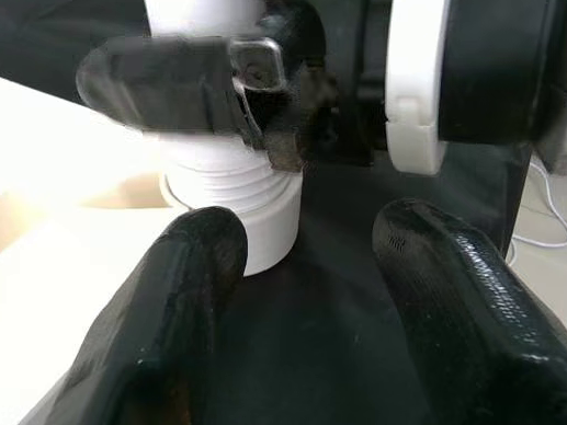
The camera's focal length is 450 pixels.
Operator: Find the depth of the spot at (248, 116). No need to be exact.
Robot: approximately 0.10m
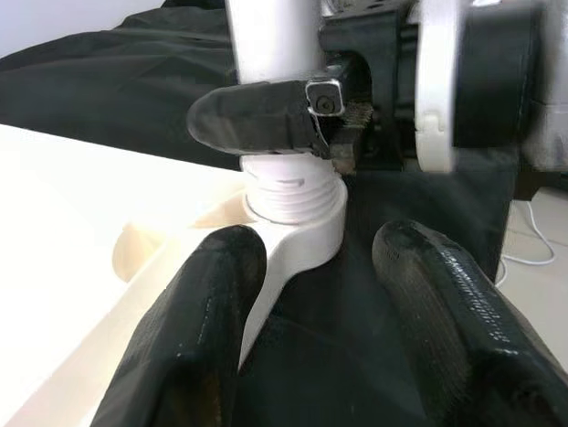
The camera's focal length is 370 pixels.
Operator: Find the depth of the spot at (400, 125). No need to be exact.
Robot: approximately 0.11m
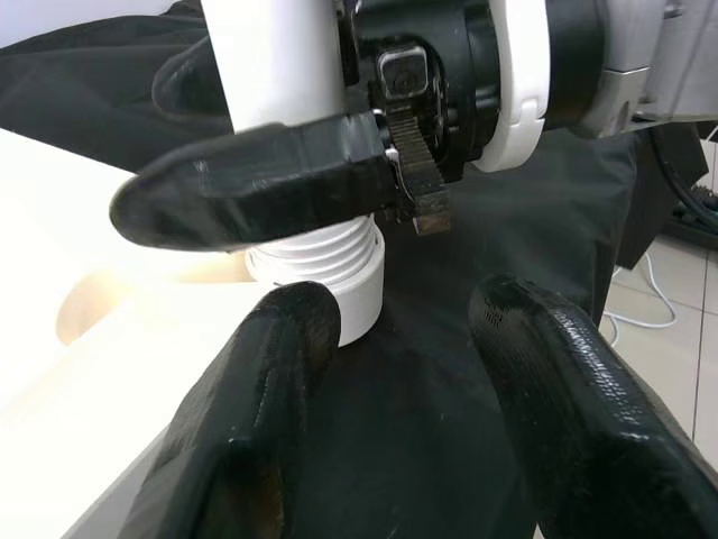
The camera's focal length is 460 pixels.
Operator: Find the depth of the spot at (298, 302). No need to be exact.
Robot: approximately 0.08m
